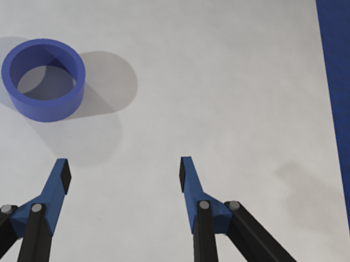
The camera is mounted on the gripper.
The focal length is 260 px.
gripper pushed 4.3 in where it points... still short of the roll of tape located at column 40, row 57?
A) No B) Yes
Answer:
B
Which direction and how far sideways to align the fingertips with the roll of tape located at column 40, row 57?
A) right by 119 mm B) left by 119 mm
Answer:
B
